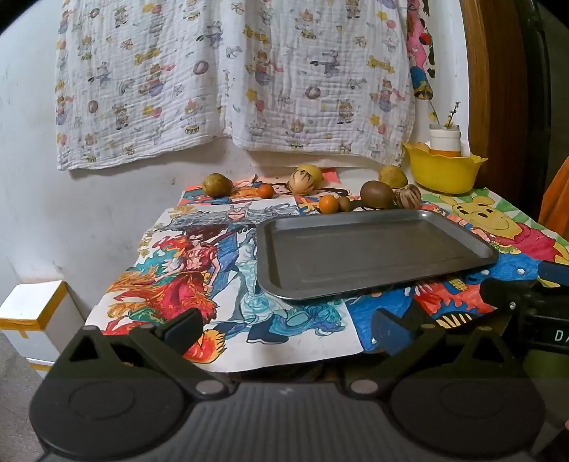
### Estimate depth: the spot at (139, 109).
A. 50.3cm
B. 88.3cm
A

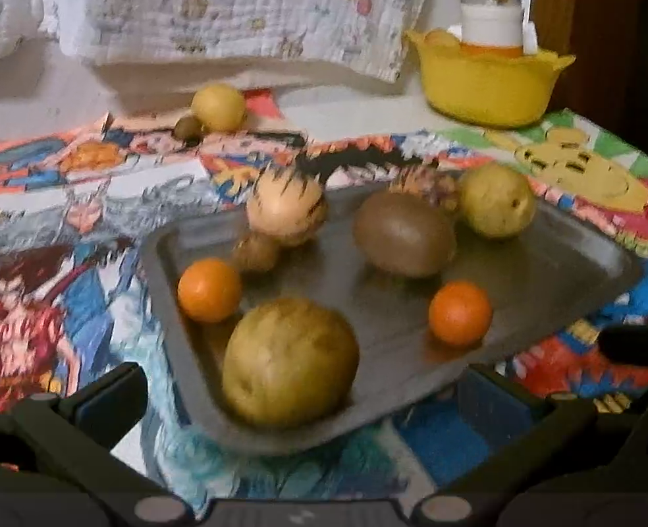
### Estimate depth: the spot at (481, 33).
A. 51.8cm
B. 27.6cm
A

